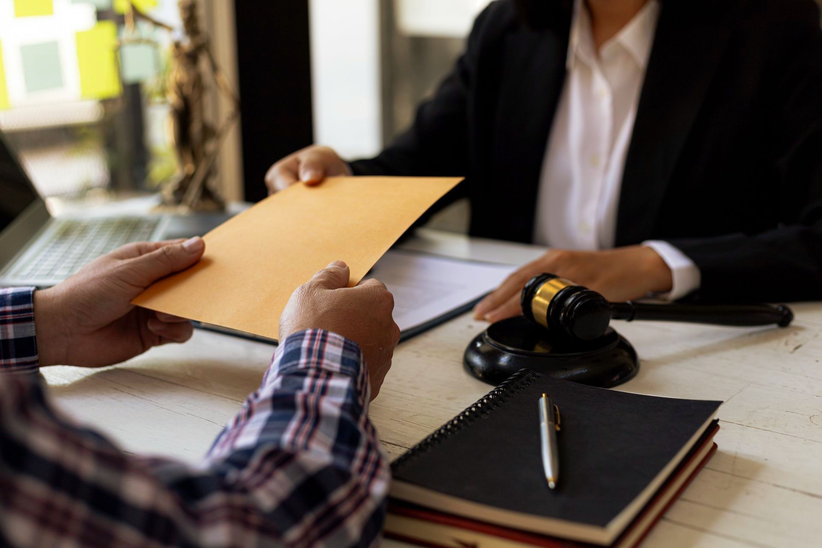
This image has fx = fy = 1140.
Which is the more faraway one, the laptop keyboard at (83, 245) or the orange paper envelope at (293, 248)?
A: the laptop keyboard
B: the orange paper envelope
A
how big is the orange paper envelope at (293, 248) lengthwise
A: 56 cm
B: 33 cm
B
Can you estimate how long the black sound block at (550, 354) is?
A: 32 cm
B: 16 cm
B
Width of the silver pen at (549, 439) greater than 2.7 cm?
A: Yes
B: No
B
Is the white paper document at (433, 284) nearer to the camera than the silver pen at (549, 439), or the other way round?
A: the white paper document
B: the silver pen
B
